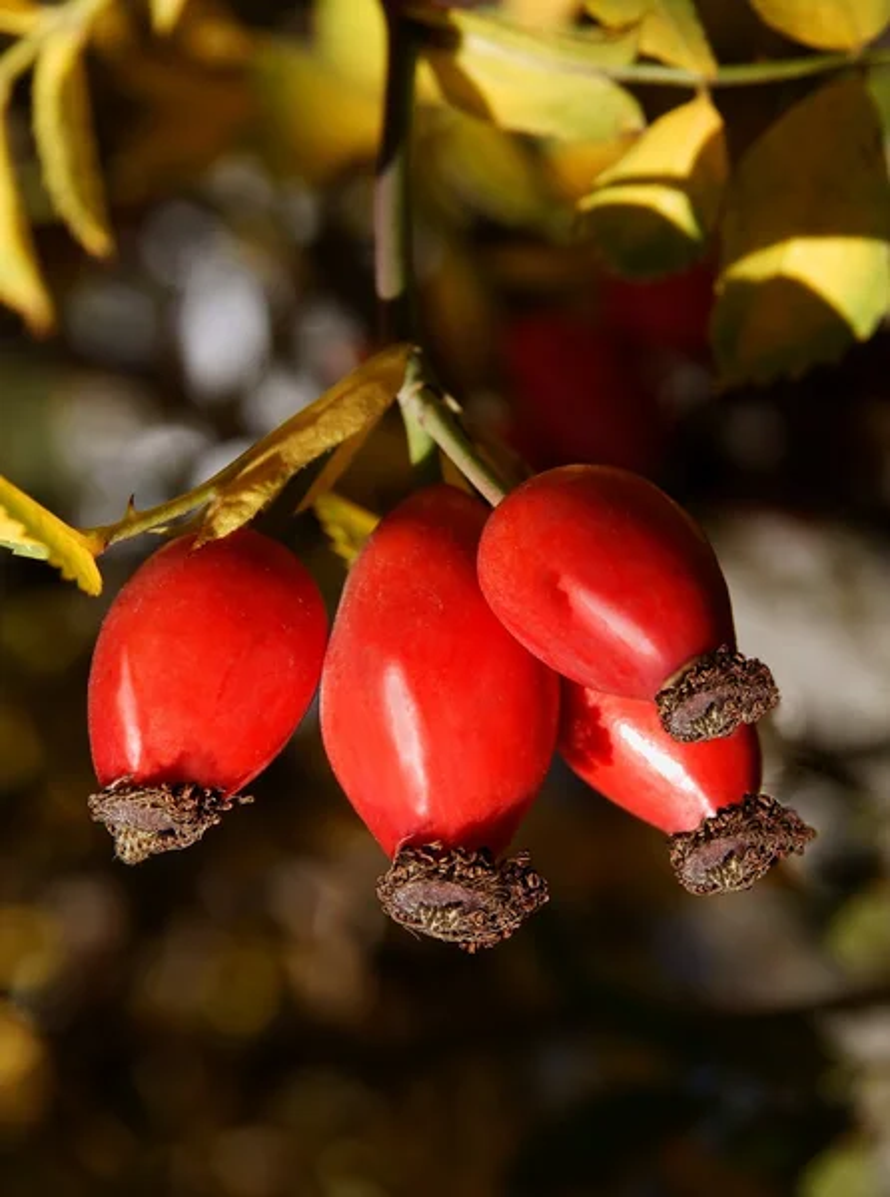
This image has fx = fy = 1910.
<question>Please tell me the depth of the green stem seen at (447, 429) as seen from the camera.</question>
<answer>0.105 m</answer>
<question>Please tell me the depth of the red rosehip fruit seen at (438, 723) as seen from the camera.</question>
<answer>0.096 m</answer>
<question>Please tell me the depth of the rosehip cluster as seen from the camera.</question>
<answer>0.096 m</answer>
<question>Please tell me the depth of the curled dry leaf seen at (70, 138) as seen from the camera.</question>
<answer>0.133 m</answer>
<question>Please tell me the depth of pixel (725, 779) as seen from the camera.</question>
<answer>0.100 m</answer>
<question>Please tell me the depth of pixel (599, 491) as seen from the camera.</question>
<answer>0.096 m</answer>
<question>What's the distance from my viewpoint to pixel (274, 683)?</question>
<answer>0.099 m</answer>
<question>Depth estimate for pixel (394, 314), please.</question>
<answer>0.113 m</answer>
